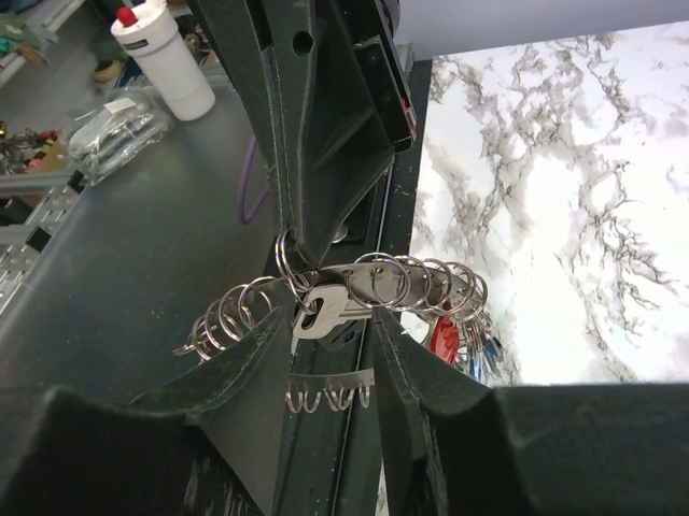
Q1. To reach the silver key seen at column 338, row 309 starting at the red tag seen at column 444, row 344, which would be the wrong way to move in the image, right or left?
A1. right

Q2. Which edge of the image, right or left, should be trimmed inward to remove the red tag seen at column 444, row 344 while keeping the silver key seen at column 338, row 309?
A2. right

